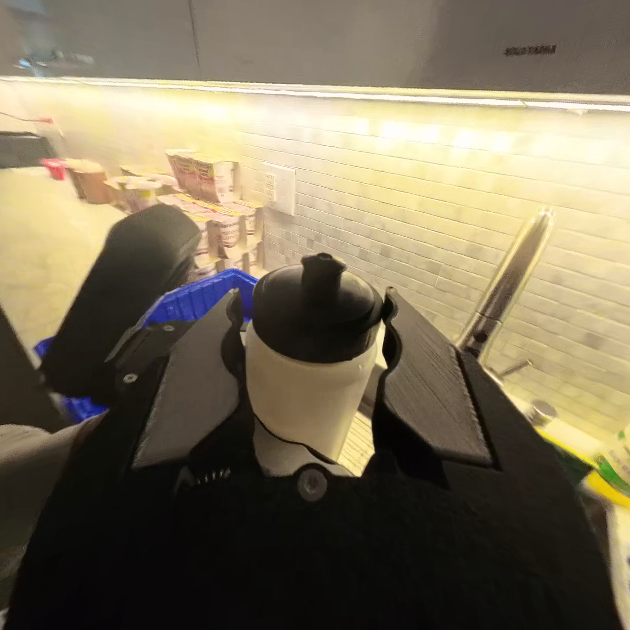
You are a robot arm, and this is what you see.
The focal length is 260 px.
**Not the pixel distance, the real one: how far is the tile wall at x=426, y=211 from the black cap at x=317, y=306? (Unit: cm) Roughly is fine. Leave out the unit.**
50

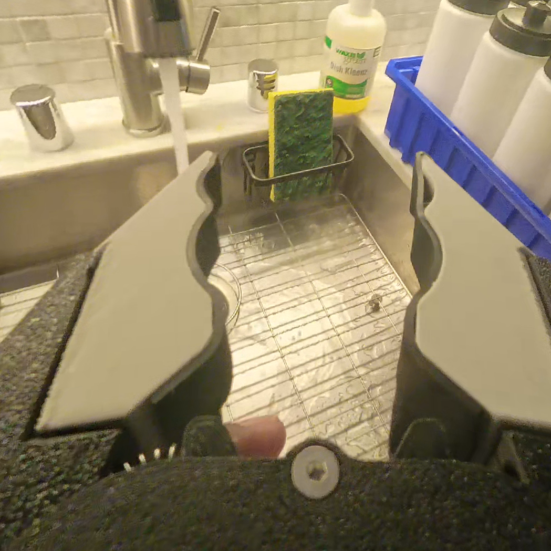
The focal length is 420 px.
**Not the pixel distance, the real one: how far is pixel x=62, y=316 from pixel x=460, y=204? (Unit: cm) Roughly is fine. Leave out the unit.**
9

